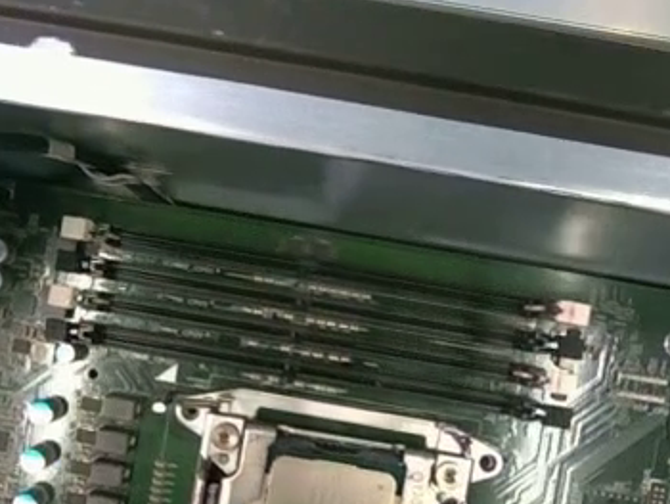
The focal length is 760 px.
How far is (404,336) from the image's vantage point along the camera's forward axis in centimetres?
24.0

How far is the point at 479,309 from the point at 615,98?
0.503 feet

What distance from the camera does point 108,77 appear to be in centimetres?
9.0

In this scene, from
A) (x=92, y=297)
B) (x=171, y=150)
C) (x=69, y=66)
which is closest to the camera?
(x=69, y=66)

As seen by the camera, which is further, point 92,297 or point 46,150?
point 92,297

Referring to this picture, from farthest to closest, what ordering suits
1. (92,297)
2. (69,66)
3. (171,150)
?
1. (92,297)
2. (171,150)
3. (69,66)

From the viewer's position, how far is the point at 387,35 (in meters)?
0.091

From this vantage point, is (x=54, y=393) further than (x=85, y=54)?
Yes

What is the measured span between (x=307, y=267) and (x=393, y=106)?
0.491 ft

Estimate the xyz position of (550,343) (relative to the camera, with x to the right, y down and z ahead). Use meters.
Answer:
(0.064, 0.028, 0.232)

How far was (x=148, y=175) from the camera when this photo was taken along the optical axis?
0.215m

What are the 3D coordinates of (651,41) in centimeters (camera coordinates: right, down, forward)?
(11.0, -7.3, 28.1)

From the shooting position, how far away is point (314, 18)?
0.298ft

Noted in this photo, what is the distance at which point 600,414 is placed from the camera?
0.245m

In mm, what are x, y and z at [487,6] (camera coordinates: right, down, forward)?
(52, -85, 276)

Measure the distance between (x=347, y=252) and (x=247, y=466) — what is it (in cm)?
7.3

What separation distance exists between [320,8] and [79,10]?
0.093 ft

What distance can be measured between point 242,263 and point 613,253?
10.7 cm

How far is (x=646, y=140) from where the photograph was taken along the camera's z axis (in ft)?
0.310

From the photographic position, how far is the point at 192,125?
9.0cm

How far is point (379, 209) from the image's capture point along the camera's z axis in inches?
7.62

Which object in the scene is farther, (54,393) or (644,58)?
(54,393)

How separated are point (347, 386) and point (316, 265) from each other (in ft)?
0.128
